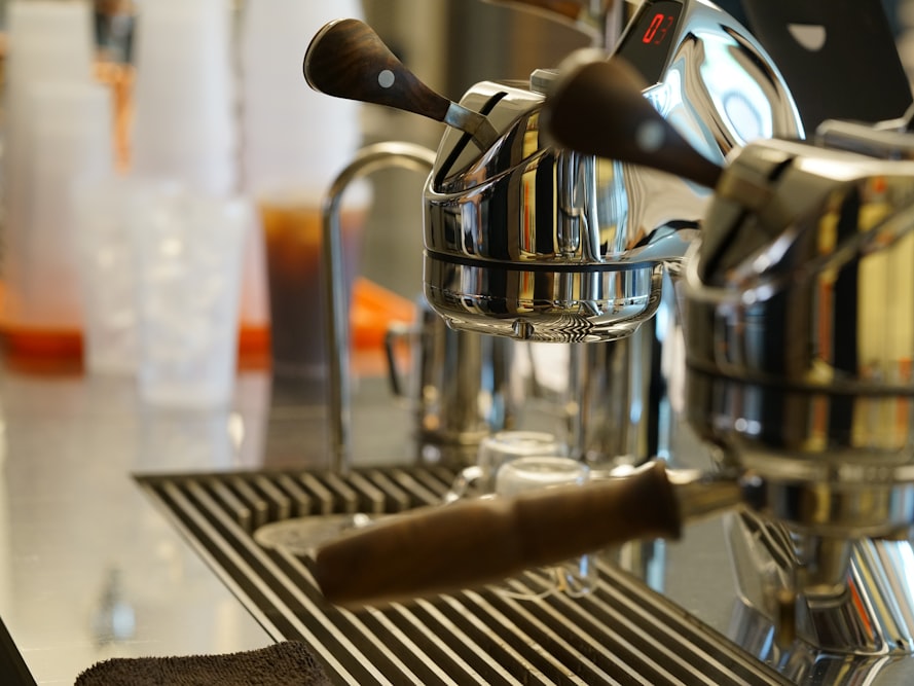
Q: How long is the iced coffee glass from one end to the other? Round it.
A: 0.1 m
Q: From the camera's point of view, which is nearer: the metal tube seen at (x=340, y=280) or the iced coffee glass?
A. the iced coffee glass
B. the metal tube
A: B.
